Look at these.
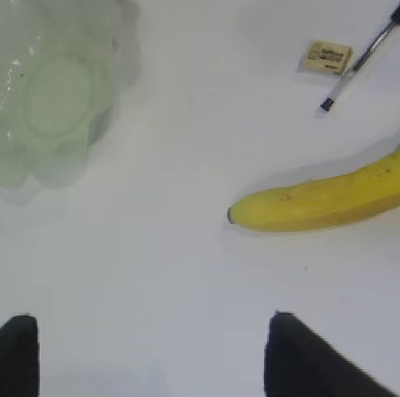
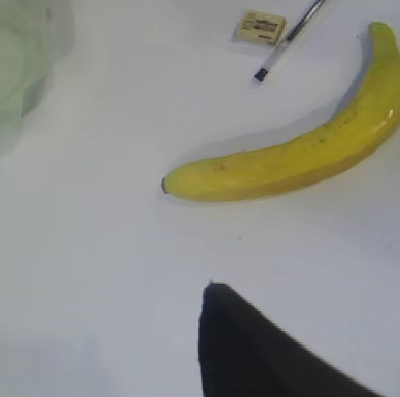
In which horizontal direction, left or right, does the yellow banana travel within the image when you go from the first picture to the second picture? Left.
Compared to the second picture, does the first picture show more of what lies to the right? No.
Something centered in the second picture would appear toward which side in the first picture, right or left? Right.
